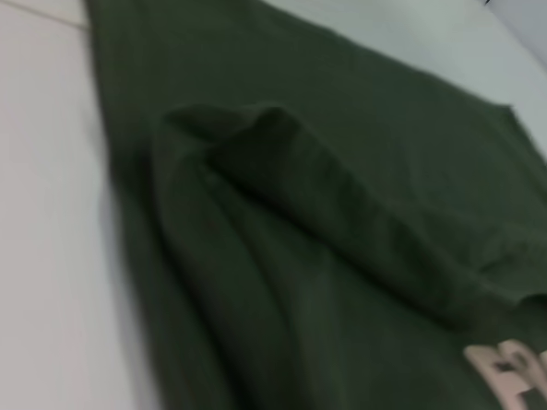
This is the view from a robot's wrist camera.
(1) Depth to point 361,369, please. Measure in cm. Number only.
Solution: 24.6
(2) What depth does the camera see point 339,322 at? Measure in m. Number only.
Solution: 0.256
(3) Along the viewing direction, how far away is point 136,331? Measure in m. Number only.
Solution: 0.203
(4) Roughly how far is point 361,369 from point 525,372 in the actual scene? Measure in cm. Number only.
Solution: 13.0
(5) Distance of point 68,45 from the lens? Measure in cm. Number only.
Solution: 29.1
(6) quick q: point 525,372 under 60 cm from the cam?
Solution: Yes.
